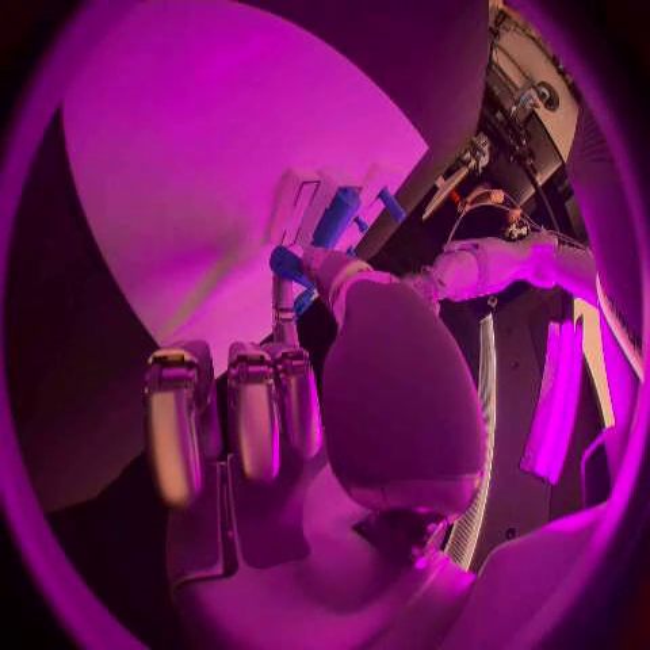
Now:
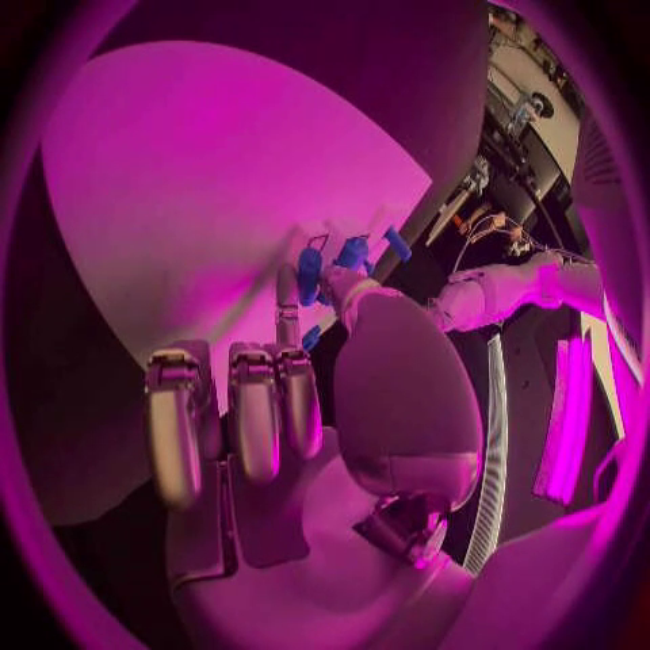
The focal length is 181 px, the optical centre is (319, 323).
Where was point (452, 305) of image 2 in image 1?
[446, 273]
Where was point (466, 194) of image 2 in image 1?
[465, 170]
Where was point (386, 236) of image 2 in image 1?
[380, 196]
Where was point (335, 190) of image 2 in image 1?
[327, 140]
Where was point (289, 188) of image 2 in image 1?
[281, 133]
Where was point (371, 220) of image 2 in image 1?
[365, 175]
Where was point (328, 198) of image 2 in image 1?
[320, 147]
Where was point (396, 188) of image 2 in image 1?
[390, 148]
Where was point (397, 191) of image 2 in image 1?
[391, 151]
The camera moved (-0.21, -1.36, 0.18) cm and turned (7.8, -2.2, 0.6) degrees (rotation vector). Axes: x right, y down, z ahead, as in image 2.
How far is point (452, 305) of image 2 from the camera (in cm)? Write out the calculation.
In image 1: (446, 273)
Lens distortion: too large to triangulate
Depth: about 34.9 cm
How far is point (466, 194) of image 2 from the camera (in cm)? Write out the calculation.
In image 1: (465, 170)
Lens distortion: too large to triangulate
Depth: about 100.6 cm
